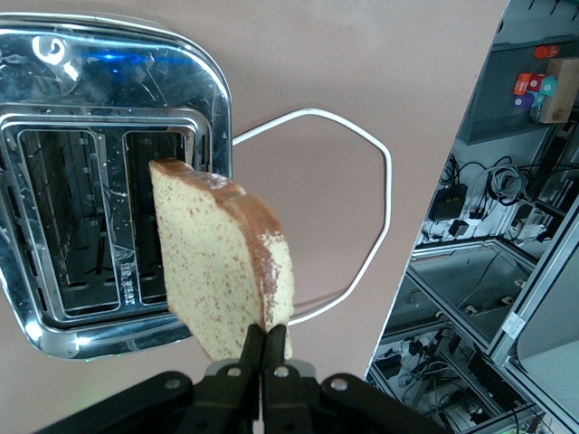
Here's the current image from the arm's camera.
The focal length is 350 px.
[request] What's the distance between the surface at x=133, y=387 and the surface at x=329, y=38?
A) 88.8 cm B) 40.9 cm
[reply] B) 40.9 cm
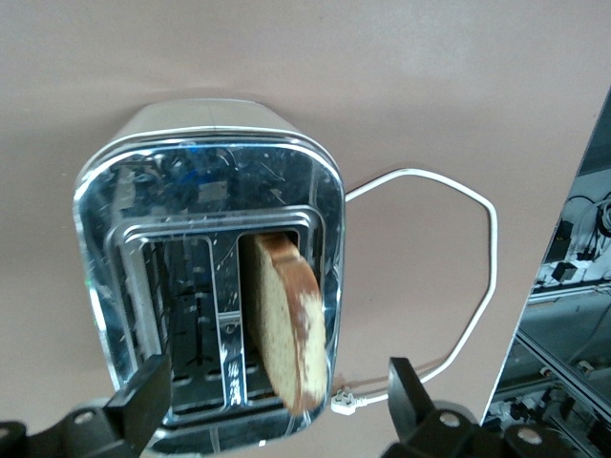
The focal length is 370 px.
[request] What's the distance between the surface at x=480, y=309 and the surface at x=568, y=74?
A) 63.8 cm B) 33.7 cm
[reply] B) 33.7 cm
